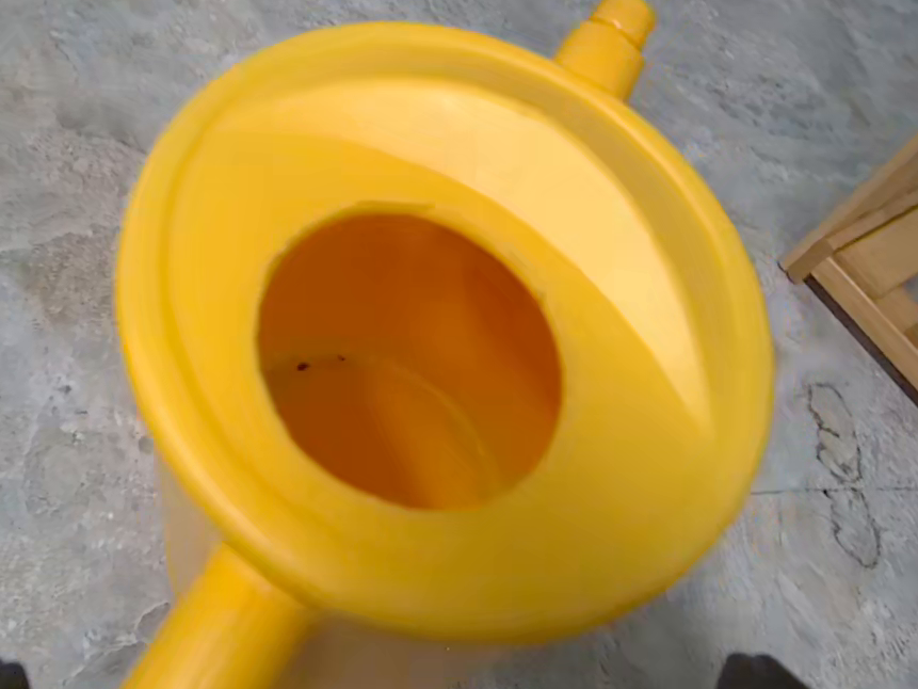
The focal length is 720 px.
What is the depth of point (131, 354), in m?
0.084
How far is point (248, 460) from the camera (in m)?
0.082
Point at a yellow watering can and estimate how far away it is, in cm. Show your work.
Location: (401, 513)
Endpoints: (164, 135), (481, 662)
Size in pixels = sqrt((481 - 164)^2 + (662 - 135)^2) = 615 px
Actual size: about 7.5 cm
Depth = focal length * actual size / size in pixels = 720 * 7.5 / 615 = 8.8 cm
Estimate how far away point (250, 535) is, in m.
0.078
